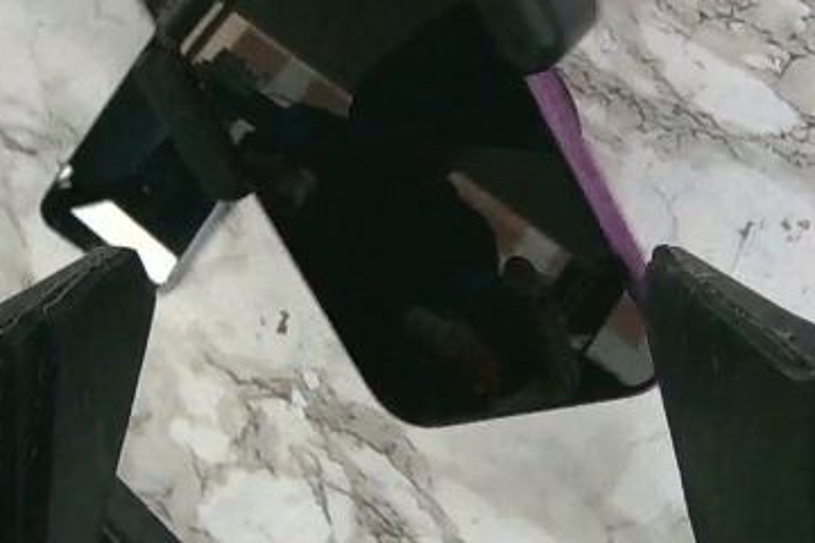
Operator: What's the distance between the gripper's fingertips and the purple-cased phone?
Options: 2 centimetres | 4 centimetres | 1 centimetre | 8 centimetres
Robot: 4 centimetres
